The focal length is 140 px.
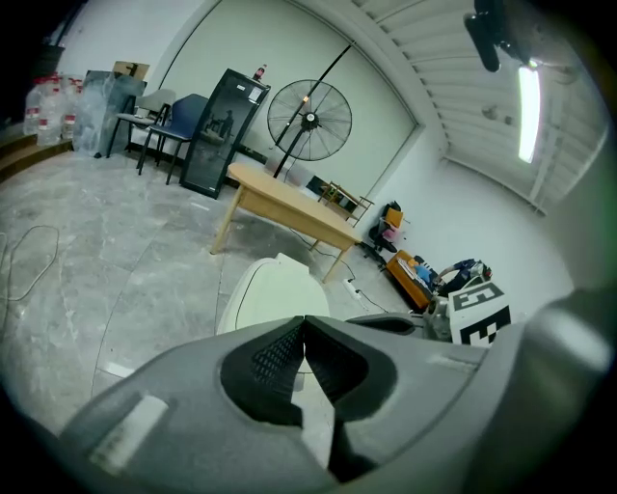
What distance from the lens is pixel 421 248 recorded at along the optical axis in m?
2.368

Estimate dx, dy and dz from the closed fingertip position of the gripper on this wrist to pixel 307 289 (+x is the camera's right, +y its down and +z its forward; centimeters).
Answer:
(-0.3, 5.8, 24.6)

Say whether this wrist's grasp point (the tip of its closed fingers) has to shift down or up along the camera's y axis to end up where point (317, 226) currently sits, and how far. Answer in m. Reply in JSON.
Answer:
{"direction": "up", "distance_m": 0.163}

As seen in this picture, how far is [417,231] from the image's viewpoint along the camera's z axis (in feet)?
8.167

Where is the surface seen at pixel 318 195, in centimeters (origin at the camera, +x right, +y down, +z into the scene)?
(22.2, -81.8, 229.4)

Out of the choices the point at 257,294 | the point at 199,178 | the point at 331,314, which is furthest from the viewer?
the point at 199,178

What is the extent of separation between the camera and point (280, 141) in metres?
1.189

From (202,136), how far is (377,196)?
257.4 centimetres

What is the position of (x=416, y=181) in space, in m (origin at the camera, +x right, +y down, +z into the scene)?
(2.249, -1.280, 2.367)

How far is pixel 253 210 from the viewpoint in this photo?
2.242 ft

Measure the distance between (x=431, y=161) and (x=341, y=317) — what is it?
3410mm

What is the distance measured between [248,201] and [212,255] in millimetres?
384

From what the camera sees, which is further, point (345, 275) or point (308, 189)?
point (308, 189)

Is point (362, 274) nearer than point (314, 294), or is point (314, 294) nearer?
point (314, 294)

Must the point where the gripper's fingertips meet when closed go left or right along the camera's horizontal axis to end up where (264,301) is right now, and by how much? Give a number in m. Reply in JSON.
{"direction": "left", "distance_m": 0.084}

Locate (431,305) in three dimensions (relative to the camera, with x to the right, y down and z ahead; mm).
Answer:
(153, 73, 136)

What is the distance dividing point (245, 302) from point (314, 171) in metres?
2.187

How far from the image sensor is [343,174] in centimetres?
217.0

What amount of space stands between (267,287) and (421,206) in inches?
135.73

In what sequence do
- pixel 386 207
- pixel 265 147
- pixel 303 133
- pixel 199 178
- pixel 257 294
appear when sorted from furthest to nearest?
pixel 386 207 → pixel 265 147 → pixel 303 133 → pixel 199 178 → pixel 257 294

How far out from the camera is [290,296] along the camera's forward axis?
30.8cm

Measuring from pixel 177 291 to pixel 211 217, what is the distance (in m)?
0.672

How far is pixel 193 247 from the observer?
70.1 cm

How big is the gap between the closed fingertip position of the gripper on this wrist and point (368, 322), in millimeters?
133

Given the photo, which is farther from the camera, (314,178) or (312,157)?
(314,178)

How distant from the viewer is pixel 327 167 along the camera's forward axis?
2.042 metres

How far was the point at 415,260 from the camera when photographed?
238.8cm
